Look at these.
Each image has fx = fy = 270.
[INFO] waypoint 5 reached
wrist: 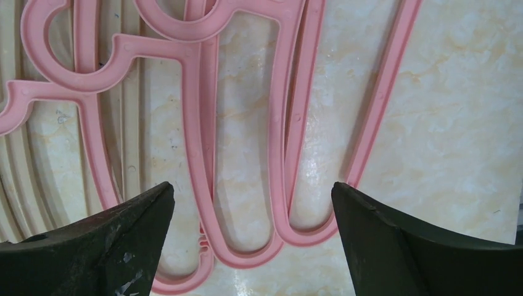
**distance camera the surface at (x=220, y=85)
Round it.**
24 cm.

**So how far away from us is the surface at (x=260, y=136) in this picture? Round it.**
26 cm.

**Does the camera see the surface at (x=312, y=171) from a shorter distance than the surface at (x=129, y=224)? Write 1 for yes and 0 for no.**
0

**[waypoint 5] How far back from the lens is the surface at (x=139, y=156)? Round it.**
25 cm.

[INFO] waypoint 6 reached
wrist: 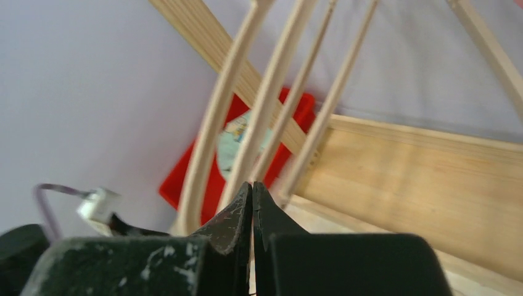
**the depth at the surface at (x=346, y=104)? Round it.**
69 cm.

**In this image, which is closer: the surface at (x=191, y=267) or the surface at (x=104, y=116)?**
The surface at (x=191, y=267).

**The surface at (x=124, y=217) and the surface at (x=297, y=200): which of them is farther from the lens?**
The surface at (x=124, y=217).

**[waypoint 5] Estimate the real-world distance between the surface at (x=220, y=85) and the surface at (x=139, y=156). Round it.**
10 cm.

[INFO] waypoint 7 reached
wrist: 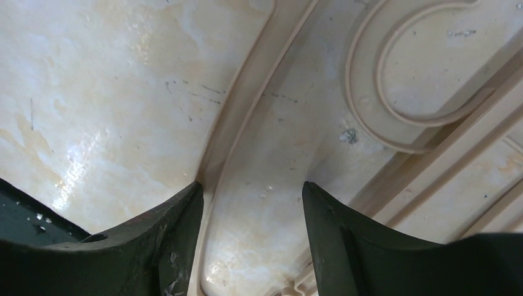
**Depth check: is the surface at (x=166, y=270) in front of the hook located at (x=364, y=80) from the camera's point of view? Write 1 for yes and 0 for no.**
1

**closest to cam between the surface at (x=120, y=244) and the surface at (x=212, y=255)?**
The surface at (x=120, y=244).

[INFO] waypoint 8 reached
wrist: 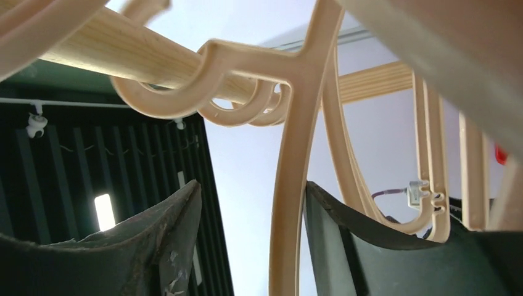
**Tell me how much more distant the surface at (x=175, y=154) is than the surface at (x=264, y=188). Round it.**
163 cm.

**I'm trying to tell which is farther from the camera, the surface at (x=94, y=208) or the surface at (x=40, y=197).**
The surface at (x=94, y=208).

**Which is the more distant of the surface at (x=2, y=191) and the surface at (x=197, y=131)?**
The surface at (x=197, y=131).

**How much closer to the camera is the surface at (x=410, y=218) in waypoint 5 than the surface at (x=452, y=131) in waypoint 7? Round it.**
3 cm.

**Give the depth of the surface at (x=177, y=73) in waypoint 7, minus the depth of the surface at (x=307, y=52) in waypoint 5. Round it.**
-10 cm.

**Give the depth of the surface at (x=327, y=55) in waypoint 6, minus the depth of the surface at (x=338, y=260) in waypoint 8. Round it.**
48 cm.

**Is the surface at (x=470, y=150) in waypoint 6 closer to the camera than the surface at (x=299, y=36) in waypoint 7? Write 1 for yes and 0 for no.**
0

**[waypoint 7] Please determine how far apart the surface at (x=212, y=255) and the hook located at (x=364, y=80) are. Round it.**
14 cm.

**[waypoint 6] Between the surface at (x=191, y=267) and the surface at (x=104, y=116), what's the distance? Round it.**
70 cm.

